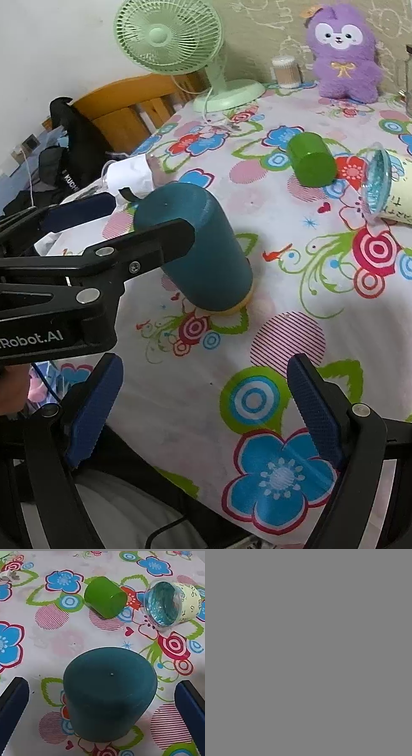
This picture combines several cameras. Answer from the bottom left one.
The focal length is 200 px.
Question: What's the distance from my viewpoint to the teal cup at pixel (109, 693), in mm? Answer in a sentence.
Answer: Relative to the camera, the teal cup at pixel (109, 693) sits at a depth of 114 millimeters.

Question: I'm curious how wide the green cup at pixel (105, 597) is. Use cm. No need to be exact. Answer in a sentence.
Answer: The width of the green cup at pixel (105, 597) is 7 centimeters.

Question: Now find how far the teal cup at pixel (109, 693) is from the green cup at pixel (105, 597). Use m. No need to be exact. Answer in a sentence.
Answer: A string stretched from the green cup at pixel (105, 597) to the teal cup at pixel (109, 693) would measure 0.18 meters.

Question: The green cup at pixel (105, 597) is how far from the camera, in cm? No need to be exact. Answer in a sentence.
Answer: From the viewpoint of this photo, the green cup at pixel (105, 597) is 28 centimeters away.

